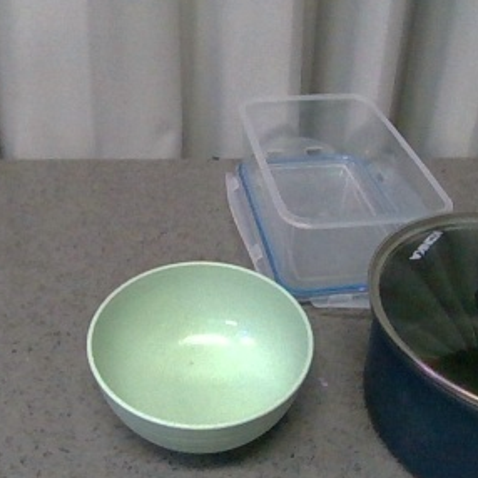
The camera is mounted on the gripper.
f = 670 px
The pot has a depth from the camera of 31.9 centimetres.
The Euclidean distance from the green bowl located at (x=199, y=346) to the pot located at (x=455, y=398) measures 17.8 centimetres.
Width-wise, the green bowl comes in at 12.8 centimetres.
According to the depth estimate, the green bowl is 44.8 centimetres from the camera.
